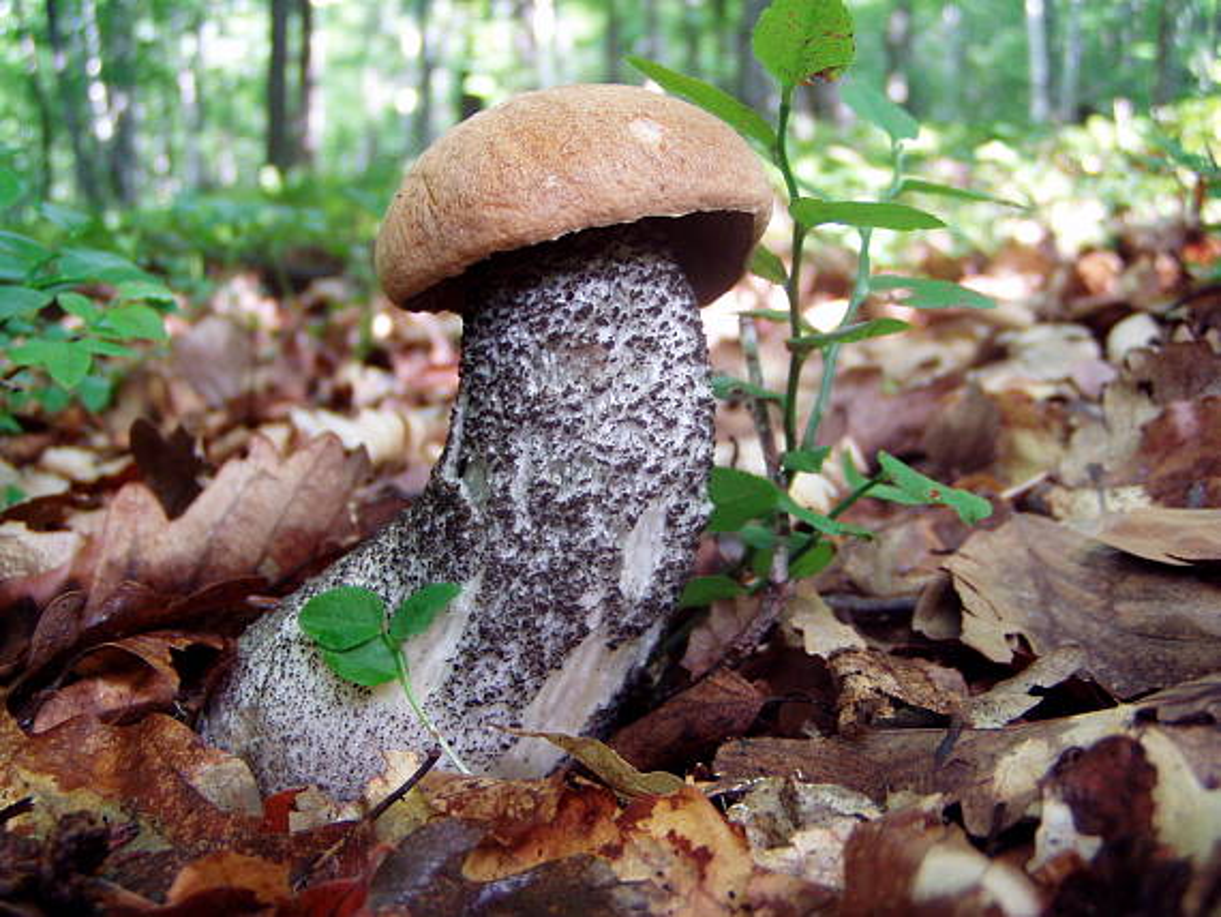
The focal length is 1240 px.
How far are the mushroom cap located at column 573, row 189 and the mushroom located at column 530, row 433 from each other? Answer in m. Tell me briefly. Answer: Looks like 0.047 metres.
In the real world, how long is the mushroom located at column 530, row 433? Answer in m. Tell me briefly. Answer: About 0.140 metres.
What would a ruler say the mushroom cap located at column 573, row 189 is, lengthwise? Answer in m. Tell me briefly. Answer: Maybe 0.064 metres.
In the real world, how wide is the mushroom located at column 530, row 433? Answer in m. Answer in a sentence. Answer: It measures about 0.072 metres.
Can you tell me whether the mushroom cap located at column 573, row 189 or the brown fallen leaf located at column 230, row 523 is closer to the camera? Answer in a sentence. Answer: The nearer one is the mushroom cap.
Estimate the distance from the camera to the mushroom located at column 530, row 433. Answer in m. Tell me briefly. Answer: Roughly 0.228 metres from the viewpoint.
